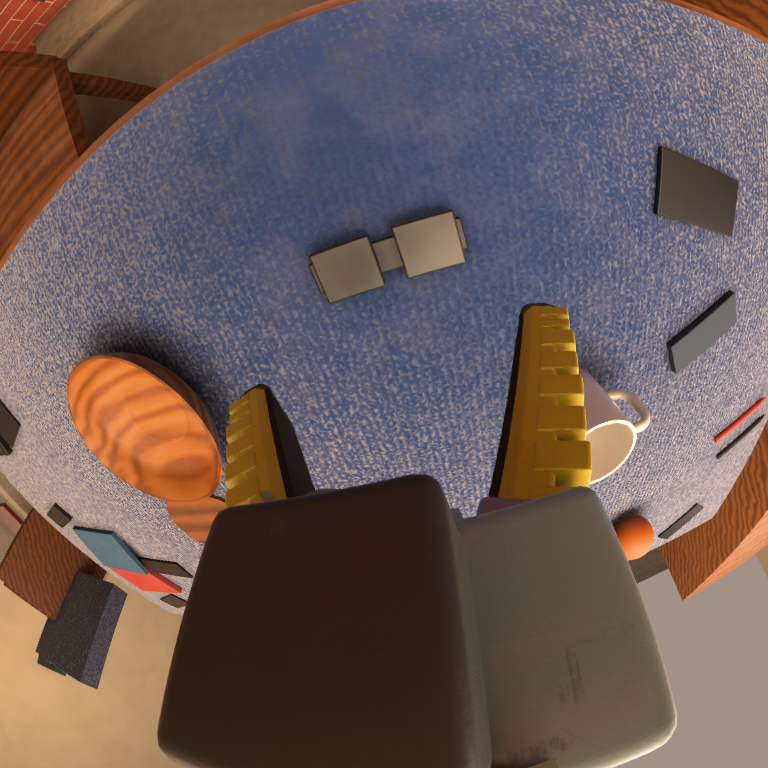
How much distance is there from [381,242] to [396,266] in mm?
23

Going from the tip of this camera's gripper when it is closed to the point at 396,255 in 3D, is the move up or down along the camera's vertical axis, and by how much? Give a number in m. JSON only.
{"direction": "up", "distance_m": 0.098}

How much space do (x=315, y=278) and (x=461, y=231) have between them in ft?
0.411

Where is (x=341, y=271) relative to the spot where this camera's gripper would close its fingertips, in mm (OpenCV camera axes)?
(-39, -84, 118)

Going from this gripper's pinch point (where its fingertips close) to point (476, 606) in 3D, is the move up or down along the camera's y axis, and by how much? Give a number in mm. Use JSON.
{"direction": "down", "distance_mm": 35}

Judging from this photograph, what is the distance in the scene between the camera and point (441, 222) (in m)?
0.238

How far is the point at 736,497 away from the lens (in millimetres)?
598

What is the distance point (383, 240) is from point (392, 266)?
0.075 feet

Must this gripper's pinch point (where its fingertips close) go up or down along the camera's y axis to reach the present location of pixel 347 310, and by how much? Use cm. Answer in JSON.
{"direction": "up", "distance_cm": 6.0}

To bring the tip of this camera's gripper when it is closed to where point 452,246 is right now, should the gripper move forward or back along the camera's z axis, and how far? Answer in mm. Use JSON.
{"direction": "forward", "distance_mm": 106}

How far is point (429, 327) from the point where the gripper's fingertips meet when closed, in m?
0.173

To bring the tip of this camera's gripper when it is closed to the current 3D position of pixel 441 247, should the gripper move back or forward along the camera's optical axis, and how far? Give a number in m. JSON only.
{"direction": "forward", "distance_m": 0.107}

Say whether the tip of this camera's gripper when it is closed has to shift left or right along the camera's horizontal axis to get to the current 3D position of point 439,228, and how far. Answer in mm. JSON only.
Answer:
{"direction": "right", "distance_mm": 37}

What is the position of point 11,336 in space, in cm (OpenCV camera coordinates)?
(-55.2, -7.0, 28.7)

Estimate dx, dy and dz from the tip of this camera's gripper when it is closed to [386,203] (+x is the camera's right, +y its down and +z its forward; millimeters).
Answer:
(-3, -136, 101)

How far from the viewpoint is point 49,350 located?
12.00 inches

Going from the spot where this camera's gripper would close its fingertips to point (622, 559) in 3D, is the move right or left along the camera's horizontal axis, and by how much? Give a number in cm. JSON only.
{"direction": "right", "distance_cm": 2.9}

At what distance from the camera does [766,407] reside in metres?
0.377

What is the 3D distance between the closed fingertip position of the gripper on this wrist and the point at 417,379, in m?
0.196

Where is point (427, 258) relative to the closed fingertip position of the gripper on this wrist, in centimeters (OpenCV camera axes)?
(2.9, -9.3, 11.2)
